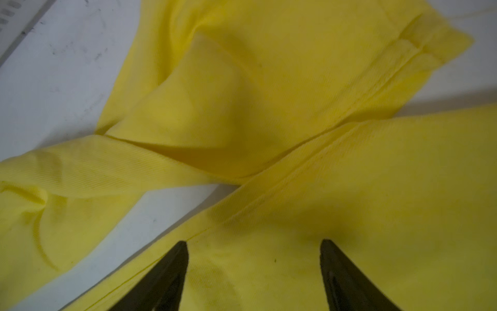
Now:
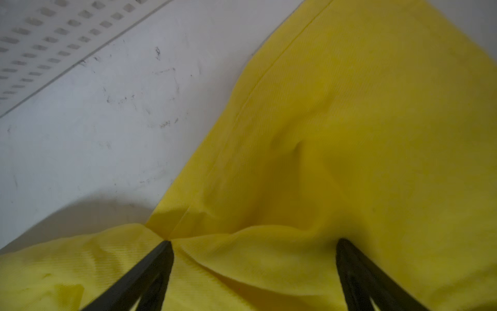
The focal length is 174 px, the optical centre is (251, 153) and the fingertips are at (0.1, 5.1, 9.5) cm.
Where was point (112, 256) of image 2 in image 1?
[52, 154]
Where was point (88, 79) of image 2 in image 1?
[38, 41]
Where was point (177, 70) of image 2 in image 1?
[102, 10]
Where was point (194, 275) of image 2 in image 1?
[115, 151]
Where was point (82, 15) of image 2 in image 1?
out of view
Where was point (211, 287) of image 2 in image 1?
[128, 151]
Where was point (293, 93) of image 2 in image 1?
out of view
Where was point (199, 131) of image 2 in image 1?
[123, 52]
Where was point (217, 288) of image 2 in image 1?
[132, 151]
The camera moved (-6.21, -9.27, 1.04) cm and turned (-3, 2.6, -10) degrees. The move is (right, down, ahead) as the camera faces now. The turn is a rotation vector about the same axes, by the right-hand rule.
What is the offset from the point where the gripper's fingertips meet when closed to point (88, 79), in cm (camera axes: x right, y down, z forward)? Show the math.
Same point in image 1: (38, 41)
Lens distortion: small
Without the rotation = (38, 41) rotated by (3, -2.6, 10) degrees = (33, -20)
Disparity in y = -20 − 79 = -99 px
Pixels from centre = -20 − 153 = -173 px
Depth = (focal length × move down − pixels from centre × move ahead) ÷ disparity = (174 × (-9.27) − (-173) × 1.04) ÷ (-99) = (-1612.98 − (-179.92)) ÷ (-99) = -1433.06 ÷ (-99) = 14.5 cm
Right of the camera ≈ -13.6 cm
Down from the camera ≈ -5.7 cm
From the fingertips = (right, down, depth) − fingertips = (-13.6, -5.7, 14.5) − (0.1, 5.1, 9.5) = (-13.7, -10.8, 5.0) cm
If I closed now, would that point be between the fingertips? no
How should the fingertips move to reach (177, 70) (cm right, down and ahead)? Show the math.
Same point in image 1: (102, 10)
Lens distortion: small
Without the rotation = (102, 10) rotated by (3, -2.6, 10) degrees = (110, -39)
Disparity in y = -39 − 70 = -109 px
Pixels from centre = -39 − 153 = -192 px
Depth = (focal length × move down − pixels from centre × move ahead) ÷ disparity = (174 × (-9.27) − (-192) × 1.04) ÷ (-109) = (-1612.98 − (-199.68)) ÷ (-109) = -1413.3 ÷ (-109) = 13.0 cm
Right of the camera ≈ -5.5 cm
Down from the camera ≈ -5.7 cm
From the fingertips = (right, down, depth) − fingertips = (-5.5, -5.7, 13.0) − (0.1, 5.1, 9.5) = (-5.6, -10.8, 3.5) cm
If I closed now, would that point be between the fingertips? no
